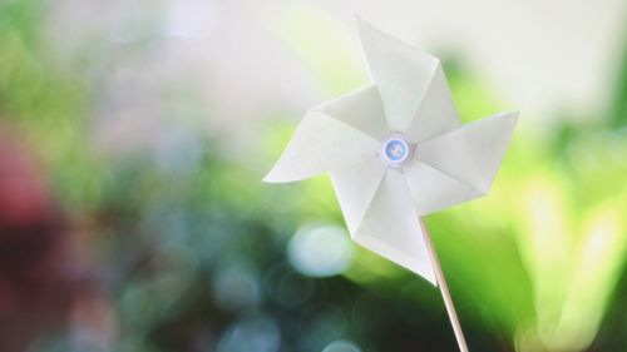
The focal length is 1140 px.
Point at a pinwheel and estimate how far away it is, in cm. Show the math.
Pixel: (398, 154)
Edges: (360, 19), (463, 350)
Size in the image = sqrt((463 - 360)^2 + (350 - 19)^2) = 347 px
Real size ≈ 16.0 cm
Distance from the camera = focal length * real size / size in the image = 1140 * 16.0 / 347 = 52.6 cm
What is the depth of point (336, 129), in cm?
52.4
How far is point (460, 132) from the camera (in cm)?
52.1
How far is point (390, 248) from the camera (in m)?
0.525
